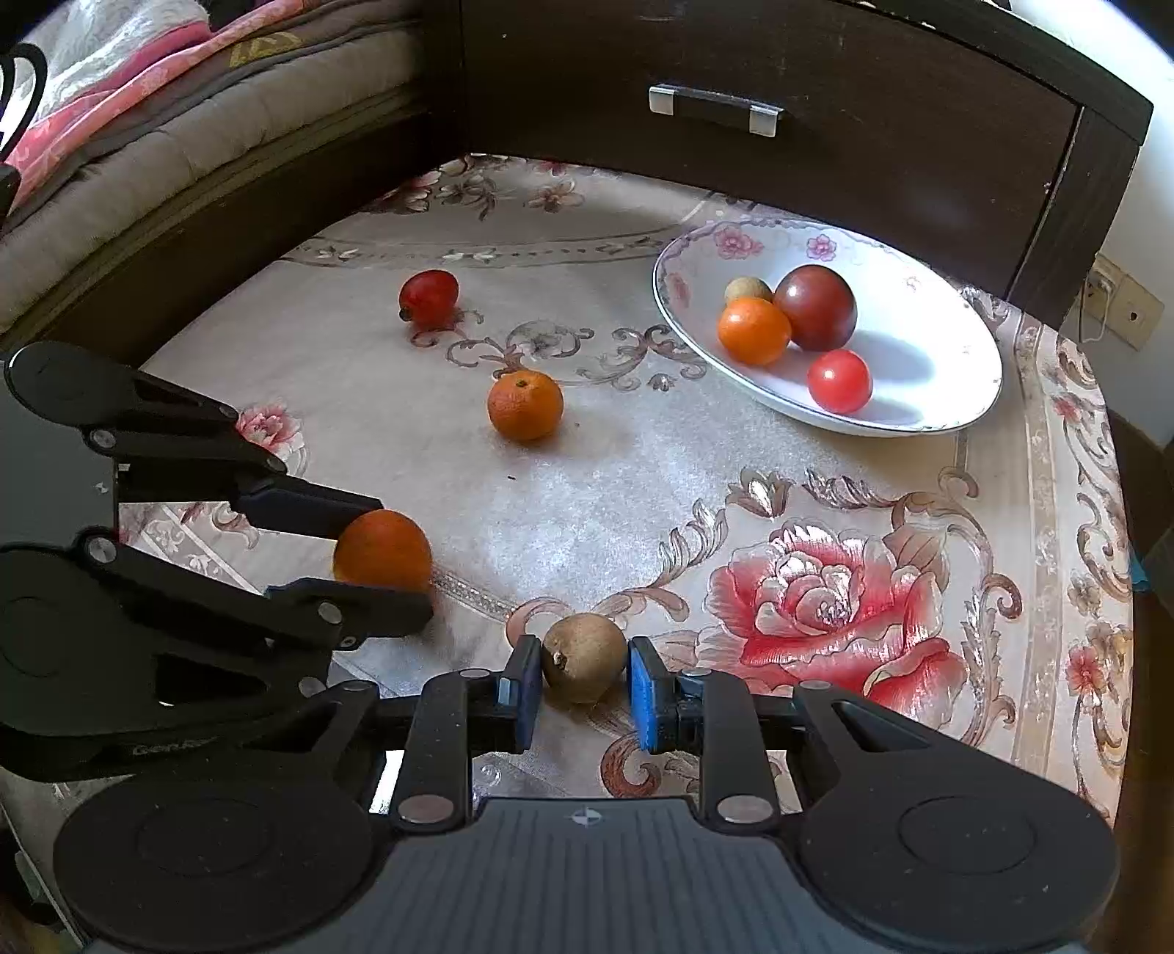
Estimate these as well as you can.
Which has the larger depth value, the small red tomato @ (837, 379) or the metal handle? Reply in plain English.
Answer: Comparing how far the small red tomato @ (837, 379) and the metal handle are from the camera, the farther is the metal handle.
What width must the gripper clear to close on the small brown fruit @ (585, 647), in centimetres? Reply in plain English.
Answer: A gripper closing on the small brown fruit @ (585, 647) needs an opening of about 2.1 centimetres.
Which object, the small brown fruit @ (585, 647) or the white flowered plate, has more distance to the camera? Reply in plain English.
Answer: Of the small brown fruit @ (585, 647) and the white flowered plate, the camera is farther from the white flowered plate.
